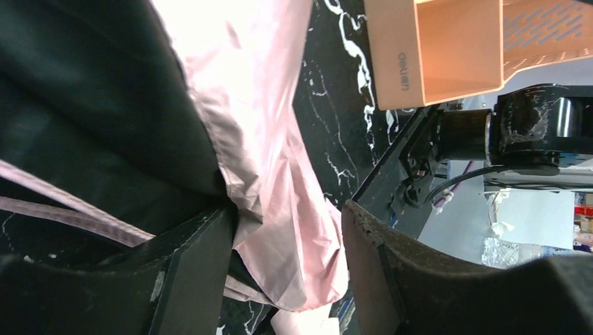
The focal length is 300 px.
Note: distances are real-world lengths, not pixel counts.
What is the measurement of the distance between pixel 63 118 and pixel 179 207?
0.054m

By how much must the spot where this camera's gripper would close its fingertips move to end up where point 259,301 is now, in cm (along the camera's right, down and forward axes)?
(-1.7, 6.0, 2.9)

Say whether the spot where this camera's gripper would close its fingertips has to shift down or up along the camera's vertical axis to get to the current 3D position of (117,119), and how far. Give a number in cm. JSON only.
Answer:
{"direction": "up", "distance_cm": 3.5}

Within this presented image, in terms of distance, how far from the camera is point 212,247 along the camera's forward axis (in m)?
0.107

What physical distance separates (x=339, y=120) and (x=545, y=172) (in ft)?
0.762

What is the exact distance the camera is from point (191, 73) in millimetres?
98

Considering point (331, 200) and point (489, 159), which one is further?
point (489, 159)

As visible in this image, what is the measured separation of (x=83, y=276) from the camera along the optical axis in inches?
1.68

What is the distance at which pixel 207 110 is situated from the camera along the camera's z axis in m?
0.104

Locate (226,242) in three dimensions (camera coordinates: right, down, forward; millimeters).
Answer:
(-28, 31, 130)

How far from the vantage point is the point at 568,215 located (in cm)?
247.9

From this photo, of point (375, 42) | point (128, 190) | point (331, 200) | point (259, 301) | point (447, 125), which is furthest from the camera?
point (447, 125)

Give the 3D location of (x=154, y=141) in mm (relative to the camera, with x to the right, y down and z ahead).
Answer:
(-49, -10, 108)

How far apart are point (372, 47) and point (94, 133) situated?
23.5cm

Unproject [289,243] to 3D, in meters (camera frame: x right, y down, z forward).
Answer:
(-0.001, 0.035, 0.145)

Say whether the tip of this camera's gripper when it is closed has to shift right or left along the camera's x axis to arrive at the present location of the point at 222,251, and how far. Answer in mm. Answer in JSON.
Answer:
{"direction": "left", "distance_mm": 25}

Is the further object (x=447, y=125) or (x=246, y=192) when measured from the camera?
(x=447, y=125)

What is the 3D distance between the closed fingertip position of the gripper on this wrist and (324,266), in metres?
0.049

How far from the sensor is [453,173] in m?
0.450

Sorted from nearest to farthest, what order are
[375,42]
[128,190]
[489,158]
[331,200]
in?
1. [128,190]
2. [331,200]
3. [375,42]
4. [489,158]

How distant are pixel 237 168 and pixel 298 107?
3.80 inches

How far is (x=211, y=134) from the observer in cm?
10.9

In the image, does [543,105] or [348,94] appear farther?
[543,105]

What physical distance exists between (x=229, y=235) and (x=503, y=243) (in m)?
0.747

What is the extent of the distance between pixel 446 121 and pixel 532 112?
87mm

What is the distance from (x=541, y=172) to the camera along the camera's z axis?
30.4 cm

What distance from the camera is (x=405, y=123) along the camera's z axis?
33.3 centimetres
